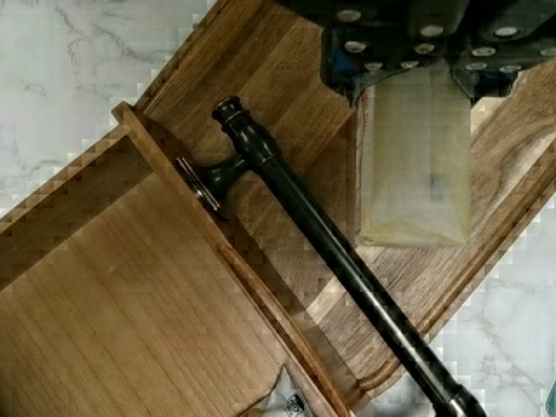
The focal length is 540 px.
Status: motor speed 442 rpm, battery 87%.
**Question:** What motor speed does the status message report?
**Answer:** The status message reports a motor speed of 442 rpm.

**Question:** How far back from the lens is the board at (x=537, y=164), in inches?
**Answer:** 16.3 inches from the camera.

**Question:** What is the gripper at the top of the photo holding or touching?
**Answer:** It seems to be holding a pale yellowish rectangular block that looks wrapped.

**Question:** What's the camera's distance to the surface at (x=218, y=205), in inches?
**Answer:** That's 14.5 inches.

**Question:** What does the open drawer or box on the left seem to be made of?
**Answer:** It seems to be made of wood.

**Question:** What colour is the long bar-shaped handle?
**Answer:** Black or very dark brown

**Question:** depth from camera for the surface at (x=181, y=315)
I need it in inches.
**Answer:** 17.4 inches or so.

**Question:** What's the as-the-crow-flies distance from the surface at (x=150, y=360) to the board at (x=537, y=164), in inches?
**Answer:** 13.7 inches or so.

